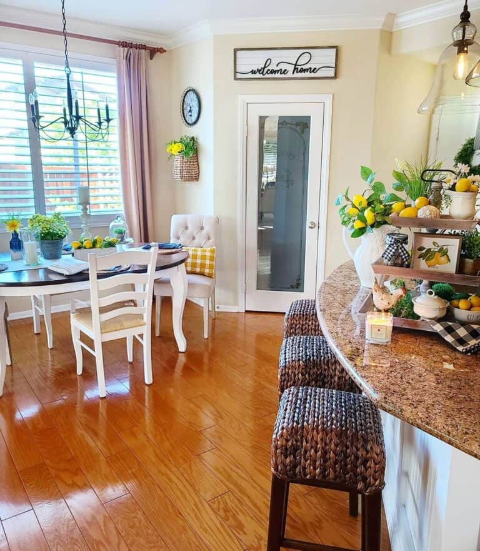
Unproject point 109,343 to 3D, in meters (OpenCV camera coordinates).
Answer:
(-1.16, 0.60, 3.92)

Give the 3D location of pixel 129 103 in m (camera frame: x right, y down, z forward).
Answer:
(-1.14, -1.77, 4.53)

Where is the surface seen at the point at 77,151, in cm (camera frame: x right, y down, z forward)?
(-165, -126, 446)

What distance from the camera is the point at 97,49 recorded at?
436 centimetres

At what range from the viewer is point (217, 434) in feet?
8.32

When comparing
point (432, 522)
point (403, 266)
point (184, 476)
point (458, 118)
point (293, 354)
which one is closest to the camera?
point (432, 522)

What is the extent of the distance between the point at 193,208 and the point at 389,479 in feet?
11.7

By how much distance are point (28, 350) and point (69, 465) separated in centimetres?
168

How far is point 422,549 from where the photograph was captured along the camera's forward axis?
139 centimetres

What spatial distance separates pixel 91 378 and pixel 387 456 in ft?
7.05

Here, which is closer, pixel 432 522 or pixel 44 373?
pixel 432 522

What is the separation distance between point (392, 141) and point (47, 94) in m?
3.34

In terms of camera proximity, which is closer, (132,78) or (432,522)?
(432,522)

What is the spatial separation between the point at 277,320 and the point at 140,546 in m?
2.87

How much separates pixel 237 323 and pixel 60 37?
3.21 meters

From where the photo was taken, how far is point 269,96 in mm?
4148

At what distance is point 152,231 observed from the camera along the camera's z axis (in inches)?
194

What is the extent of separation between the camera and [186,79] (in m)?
4.65

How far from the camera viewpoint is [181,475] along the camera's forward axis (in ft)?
7.23

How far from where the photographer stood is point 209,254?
4082 mm

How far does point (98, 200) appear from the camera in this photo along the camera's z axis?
4.66 metres

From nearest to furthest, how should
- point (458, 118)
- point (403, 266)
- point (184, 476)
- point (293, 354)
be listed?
point (403, 266), point (293, 354), point (184, 476), point (458, 118)

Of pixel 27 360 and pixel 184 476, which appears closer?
pixel 184 476
